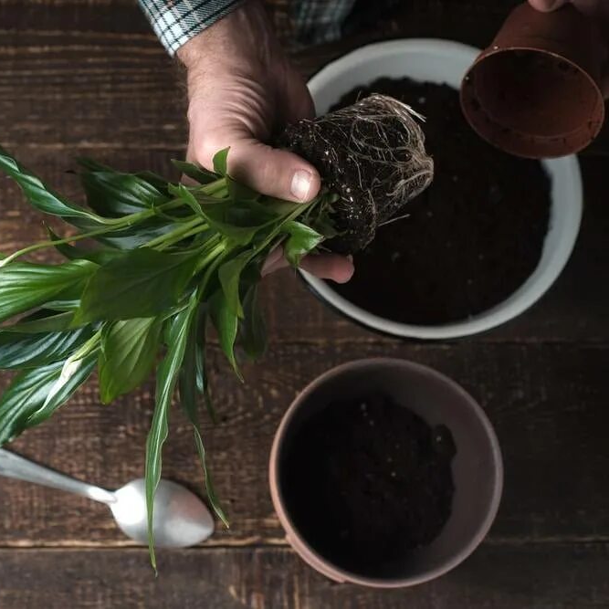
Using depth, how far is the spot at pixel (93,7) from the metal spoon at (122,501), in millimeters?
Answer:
349 millimeters.
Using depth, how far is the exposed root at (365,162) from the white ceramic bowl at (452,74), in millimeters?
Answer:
173 millimeters.
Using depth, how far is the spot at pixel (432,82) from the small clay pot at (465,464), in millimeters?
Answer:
256 millimeters.
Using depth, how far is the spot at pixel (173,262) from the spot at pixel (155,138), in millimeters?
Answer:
250 millimeters.
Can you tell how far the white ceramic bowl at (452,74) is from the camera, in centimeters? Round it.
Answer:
85 centimeters.
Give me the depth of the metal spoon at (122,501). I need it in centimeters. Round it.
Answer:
86 centimeters.
